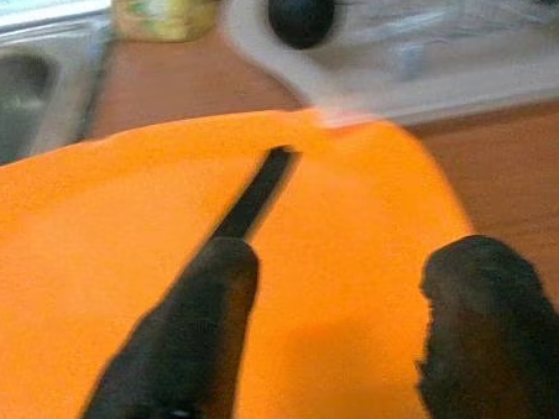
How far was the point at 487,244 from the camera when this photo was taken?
91 millimetres

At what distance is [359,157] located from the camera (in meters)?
0.227

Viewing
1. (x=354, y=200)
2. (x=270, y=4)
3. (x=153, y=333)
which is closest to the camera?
(x=153, y=333)

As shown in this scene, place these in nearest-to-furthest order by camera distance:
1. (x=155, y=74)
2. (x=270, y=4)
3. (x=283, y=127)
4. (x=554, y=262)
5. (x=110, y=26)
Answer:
1. (x=554, y=262)
2. (x=283, y=127)
3. (x=270, y=4)
4. (x=155, y=74)
5. (x=110, y=26)

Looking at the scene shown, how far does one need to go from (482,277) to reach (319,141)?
16.4 cm

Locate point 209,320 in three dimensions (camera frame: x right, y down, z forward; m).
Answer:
(-0.010, 0.016, 0.072)

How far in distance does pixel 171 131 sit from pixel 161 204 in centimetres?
4.5

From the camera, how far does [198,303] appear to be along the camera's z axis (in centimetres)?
7.5

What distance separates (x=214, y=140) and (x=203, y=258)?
6.38 inches

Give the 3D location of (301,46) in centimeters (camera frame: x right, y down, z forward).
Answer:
(1.3, -9.7, 29.3)

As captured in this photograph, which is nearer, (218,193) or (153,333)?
(153,333)

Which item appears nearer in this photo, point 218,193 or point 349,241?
point 349,241

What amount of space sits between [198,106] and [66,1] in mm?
244

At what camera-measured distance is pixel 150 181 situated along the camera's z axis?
0.236 metres

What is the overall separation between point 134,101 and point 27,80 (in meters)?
0.153

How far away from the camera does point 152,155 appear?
0.247 meters

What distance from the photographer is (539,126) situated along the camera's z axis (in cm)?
24.5

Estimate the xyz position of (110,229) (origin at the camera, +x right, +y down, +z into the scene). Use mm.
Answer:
(-72, 8, 216)

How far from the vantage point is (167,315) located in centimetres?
7.4

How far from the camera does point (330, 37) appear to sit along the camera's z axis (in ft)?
0.952

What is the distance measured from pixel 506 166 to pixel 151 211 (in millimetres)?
163

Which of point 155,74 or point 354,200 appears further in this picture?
point 155,74

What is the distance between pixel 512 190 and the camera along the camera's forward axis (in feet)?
0.701
